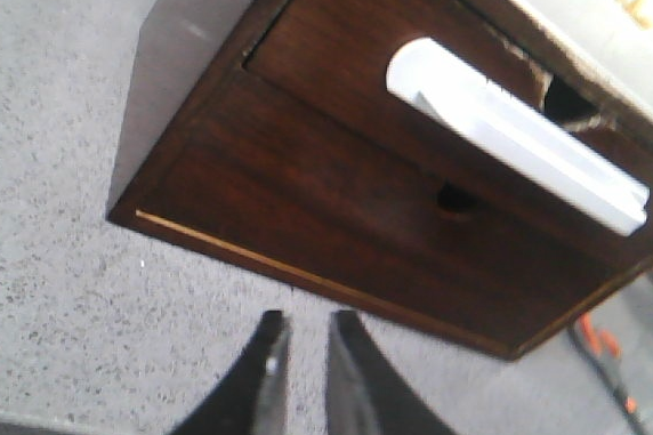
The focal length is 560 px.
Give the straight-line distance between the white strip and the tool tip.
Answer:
21.4 cm
